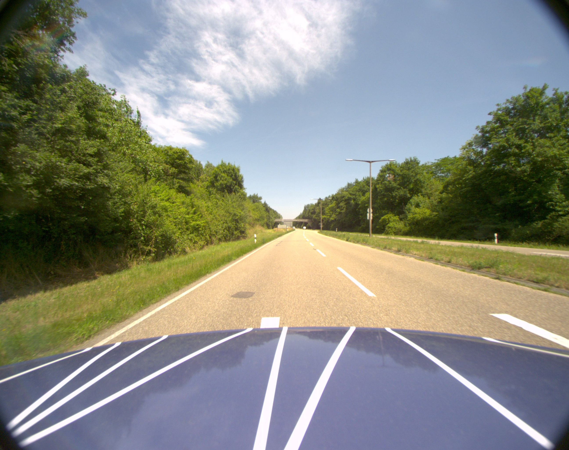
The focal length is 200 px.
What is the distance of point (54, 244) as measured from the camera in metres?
7.32

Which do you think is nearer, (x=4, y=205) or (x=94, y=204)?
(x=4, y=205)

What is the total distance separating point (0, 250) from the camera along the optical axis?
5.63 metres

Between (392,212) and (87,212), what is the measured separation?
5100 cm

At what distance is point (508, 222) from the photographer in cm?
2123

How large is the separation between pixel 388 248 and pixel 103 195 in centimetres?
1441

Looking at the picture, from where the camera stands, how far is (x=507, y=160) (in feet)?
74.5

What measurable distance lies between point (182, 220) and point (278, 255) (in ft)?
24.2

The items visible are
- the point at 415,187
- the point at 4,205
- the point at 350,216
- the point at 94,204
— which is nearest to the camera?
the point at 4,205

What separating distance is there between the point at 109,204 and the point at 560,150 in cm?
3085

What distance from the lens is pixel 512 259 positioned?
8.02 m

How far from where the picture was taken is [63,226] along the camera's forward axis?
21.5 feet

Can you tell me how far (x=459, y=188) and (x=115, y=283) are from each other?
126 feet

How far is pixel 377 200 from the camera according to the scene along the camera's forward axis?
49.9 meters

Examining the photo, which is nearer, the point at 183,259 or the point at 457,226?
the point at 183,259

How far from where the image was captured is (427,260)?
8556 millimetres

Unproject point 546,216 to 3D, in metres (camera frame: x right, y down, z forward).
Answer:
(25.11, -1.04, 19.20)

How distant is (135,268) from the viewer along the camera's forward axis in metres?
8.97

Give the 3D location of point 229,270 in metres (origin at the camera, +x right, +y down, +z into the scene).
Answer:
(-2.19, 1.70, 7.88)

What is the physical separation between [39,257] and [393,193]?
148 ft

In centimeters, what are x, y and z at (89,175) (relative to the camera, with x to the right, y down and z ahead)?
(-559, -147, 569)

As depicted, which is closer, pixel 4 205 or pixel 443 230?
pixel 4 205

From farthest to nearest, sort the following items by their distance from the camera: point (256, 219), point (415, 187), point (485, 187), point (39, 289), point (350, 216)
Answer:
point (350, 216) > point (256, 219) > point (415, 187) > point (485, 187) > point (39, 289)
